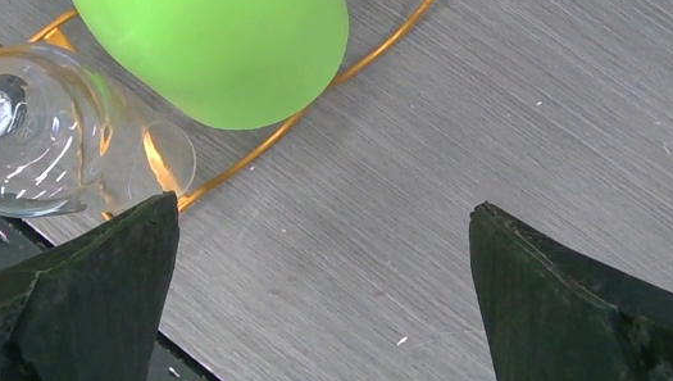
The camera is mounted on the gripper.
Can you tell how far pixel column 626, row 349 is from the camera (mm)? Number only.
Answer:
73
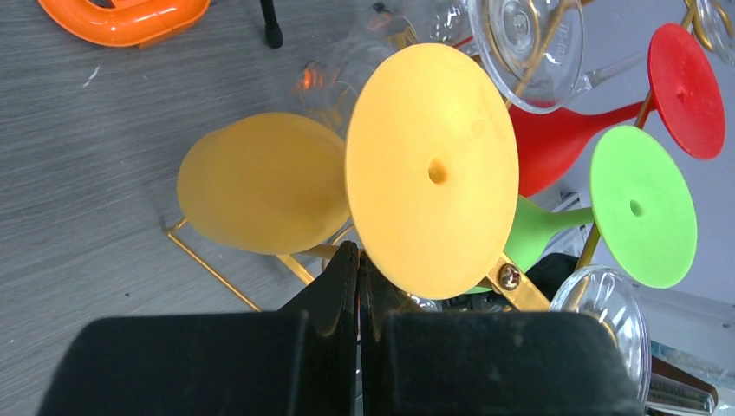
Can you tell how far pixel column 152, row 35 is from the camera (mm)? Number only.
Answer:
342
